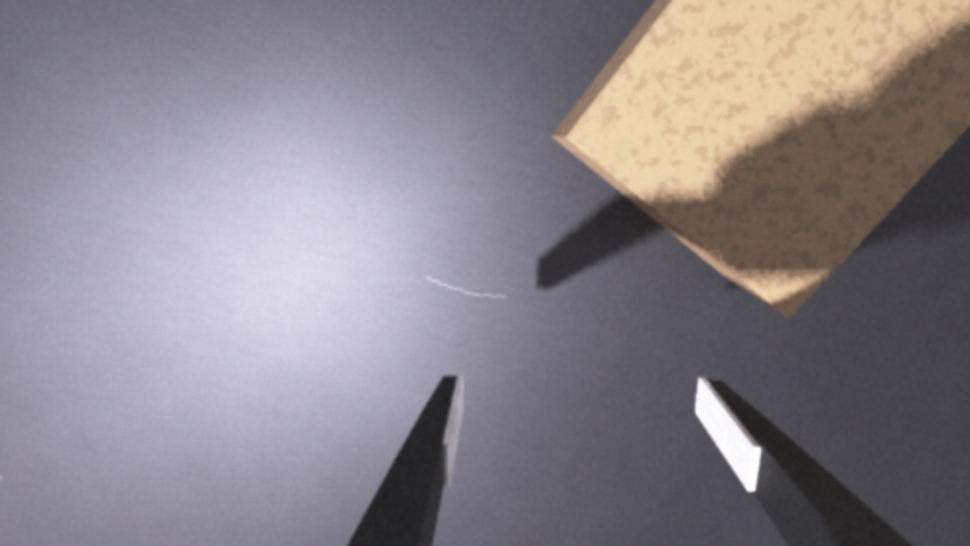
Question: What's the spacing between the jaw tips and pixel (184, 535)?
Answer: 197 millimeters

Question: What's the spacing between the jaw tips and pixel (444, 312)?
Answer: 75 millimeters

